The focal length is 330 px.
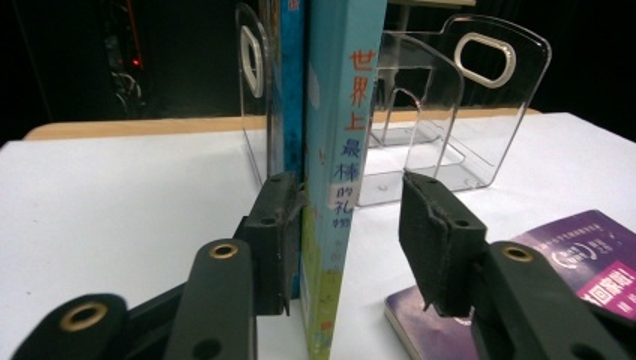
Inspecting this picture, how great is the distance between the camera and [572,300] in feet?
0.205

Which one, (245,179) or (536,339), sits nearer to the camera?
(536,339)

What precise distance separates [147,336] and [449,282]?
2.77 inches

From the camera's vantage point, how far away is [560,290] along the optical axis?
6.5 cm

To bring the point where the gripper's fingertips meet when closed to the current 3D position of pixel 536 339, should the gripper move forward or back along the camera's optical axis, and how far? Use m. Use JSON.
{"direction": "back", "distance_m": 0.059}

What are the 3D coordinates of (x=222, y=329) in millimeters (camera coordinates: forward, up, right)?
(50, -23, -15)

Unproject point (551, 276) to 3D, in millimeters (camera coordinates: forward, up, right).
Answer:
(69, -21, 50)

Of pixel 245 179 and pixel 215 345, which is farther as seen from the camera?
pixel 245 179

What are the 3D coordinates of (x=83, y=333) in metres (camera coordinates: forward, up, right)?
(0.052, -0.025, -0.038)

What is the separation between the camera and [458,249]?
82 millimetres

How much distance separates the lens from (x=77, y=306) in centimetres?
5.6

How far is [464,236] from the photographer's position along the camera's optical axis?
8.1 cm

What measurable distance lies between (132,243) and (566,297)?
268 millimetres

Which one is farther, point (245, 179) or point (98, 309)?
point (245, 179)

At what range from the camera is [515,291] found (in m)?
0.064

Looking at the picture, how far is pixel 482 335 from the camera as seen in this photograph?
75 mm

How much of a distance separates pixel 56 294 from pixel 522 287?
240 mm

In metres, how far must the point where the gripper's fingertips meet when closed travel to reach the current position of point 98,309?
0.076

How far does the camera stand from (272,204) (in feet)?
0.281

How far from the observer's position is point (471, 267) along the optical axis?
8.3 cm

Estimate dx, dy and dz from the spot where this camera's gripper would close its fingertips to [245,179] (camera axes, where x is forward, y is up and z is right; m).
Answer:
(0.298, 0.009, -0.102)
